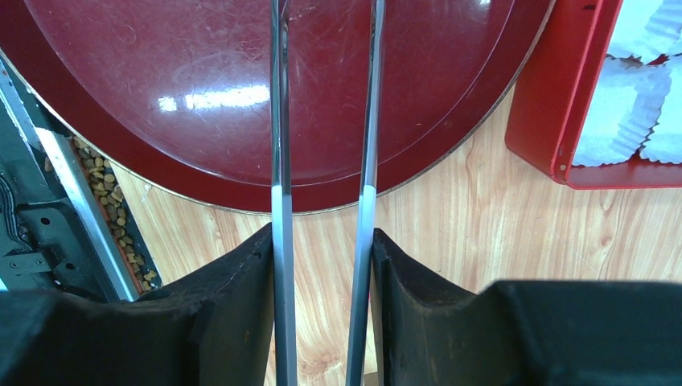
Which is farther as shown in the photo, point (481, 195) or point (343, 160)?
point (481, 195)

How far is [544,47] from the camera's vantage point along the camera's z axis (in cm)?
19.5

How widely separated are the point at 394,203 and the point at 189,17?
179 millimetres

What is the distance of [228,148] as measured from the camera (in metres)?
0.231

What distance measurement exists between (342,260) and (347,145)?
9.8cm

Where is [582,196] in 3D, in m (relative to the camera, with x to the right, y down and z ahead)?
(0.190, 0.004, 0.265)

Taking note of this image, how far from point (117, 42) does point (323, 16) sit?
0.121 m

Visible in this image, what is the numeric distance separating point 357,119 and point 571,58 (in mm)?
120

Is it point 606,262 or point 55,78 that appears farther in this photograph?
point 606,262

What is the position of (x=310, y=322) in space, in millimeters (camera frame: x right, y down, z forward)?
(-24, 118, 307)

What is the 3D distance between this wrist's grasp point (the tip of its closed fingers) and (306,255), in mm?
132

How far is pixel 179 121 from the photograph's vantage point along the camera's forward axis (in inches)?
8.70

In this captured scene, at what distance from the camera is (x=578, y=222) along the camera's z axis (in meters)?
0.276

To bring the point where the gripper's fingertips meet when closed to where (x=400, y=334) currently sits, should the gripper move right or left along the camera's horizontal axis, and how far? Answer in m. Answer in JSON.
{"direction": "right", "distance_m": 0.021}

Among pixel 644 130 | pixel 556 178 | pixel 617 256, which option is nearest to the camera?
pixel 556 178

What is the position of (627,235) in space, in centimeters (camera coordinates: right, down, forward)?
(24.1, 3.7, 28.4)

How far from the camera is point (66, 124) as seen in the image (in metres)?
0.194

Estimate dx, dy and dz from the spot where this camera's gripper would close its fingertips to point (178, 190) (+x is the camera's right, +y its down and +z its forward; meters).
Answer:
(-0.094, -0.018, 0.067)

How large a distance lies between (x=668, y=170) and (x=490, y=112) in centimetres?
12.6

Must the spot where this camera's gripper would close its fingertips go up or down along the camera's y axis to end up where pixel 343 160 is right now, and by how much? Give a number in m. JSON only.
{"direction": "up", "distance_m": 0.039}

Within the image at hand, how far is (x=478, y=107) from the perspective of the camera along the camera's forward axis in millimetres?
211

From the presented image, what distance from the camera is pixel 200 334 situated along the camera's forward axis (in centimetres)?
6.7

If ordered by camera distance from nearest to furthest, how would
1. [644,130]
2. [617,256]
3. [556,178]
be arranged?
[556,178], [644,130], [617,256]

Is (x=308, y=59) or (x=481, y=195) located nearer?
(x=308, y=59)

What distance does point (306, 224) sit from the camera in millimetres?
264

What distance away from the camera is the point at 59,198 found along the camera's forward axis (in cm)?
24.6

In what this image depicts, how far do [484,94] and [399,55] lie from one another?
5.7 centimetres
